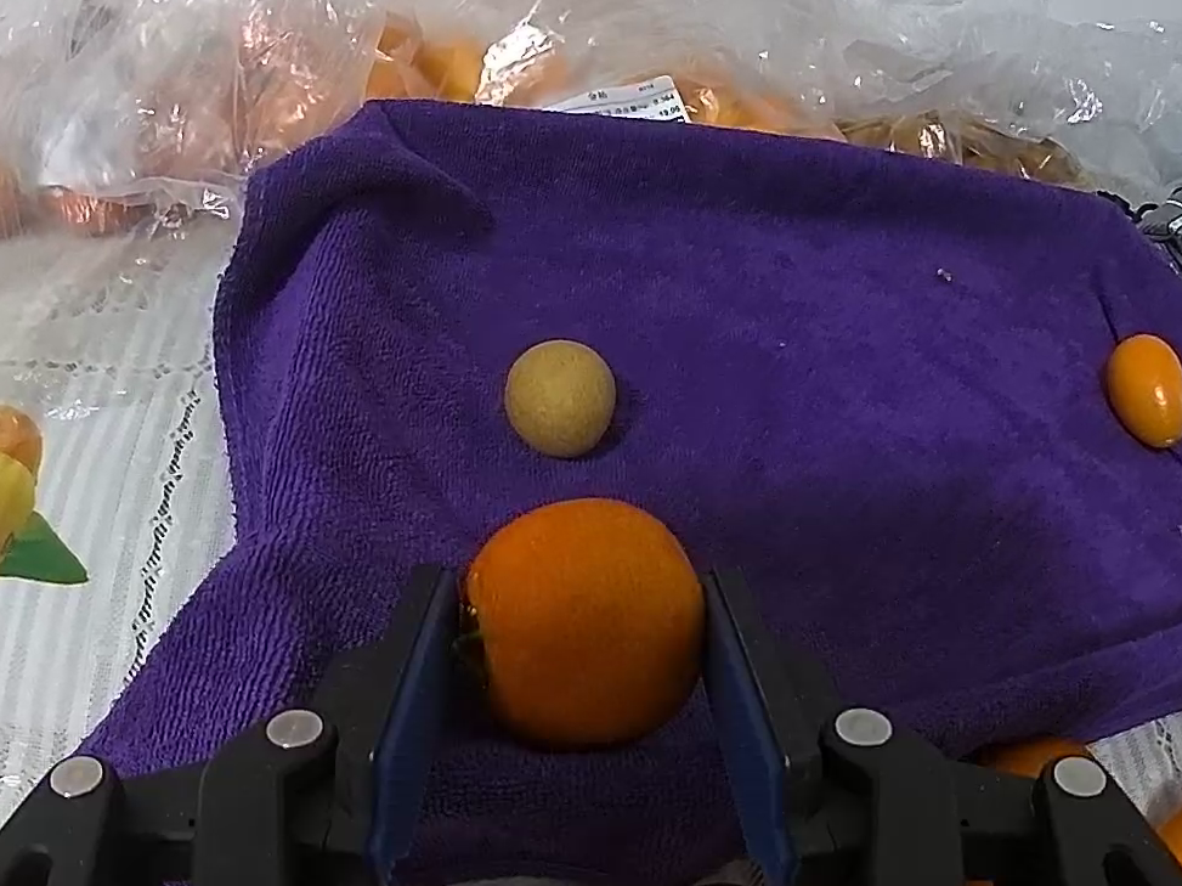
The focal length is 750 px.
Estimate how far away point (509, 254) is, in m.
0.236
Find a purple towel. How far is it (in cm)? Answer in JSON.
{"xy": [854, 350], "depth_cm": 22.3}
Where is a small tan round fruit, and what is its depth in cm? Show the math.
Pixel: (558, 383)
Opposite edges: (548, 454), (571, 341)
Span in the image = √((571 - 548)² + (454 - 341)²) = 115 px
Real span ≈ 2.6 cm
Depth = focal length × real span / span in the image = 750 × 2.6 / 115 = 17.0 cm
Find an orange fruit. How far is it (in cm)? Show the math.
Pixel: (584, 597)
Opposite edges: (481, 648), (701, 597)
Span in the image = √((701 - 481)² + (648 - 597)²) = 226 px
Real span ≈ 3.2 cm
Depth = focal length × real span / span in the image = 750 × 3.2 / 226 = 10.6 cm
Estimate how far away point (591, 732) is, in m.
0.101
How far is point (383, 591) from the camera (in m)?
0.124
